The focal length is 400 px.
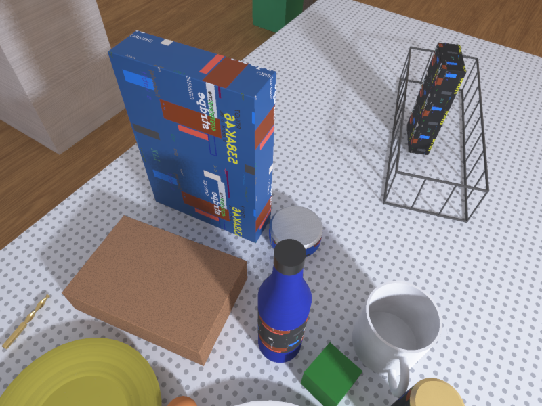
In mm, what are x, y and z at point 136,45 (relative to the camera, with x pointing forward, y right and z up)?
(482, -162, 190)

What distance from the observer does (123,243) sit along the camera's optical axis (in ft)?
1.900

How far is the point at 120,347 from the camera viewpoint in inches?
20.43

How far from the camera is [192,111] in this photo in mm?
483

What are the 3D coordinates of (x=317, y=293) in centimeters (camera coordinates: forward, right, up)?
(59.5, 6.9, -13.5)

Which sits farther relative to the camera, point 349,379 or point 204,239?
point 204,239

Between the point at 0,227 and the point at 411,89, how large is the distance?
4.534 ft

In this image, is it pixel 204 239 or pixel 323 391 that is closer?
pixel 323 391

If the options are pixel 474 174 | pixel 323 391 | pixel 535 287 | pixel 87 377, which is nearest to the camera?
pixel 323 391

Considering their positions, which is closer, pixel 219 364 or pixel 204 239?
pixel 219 364

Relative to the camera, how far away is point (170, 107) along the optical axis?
49.6cm

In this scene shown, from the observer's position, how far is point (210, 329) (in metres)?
0.503

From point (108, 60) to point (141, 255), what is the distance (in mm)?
1302

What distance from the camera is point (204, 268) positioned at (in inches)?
21.90

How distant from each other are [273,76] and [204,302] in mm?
298

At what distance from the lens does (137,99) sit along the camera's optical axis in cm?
51.2

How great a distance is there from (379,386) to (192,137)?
0.403m

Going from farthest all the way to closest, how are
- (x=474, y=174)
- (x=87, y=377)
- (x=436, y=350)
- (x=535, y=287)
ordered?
(x=474, y=174) → (x=535, y=287) → (x=436, y=350) → (x=87, y=377)

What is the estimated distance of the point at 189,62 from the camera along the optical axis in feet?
1.516

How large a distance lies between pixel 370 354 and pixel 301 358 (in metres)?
0.092

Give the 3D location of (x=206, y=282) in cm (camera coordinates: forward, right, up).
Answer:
(54.3, -8.8, -10.8)

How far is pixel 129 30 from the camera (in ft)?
7.246

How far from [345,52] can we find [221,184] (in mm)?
620
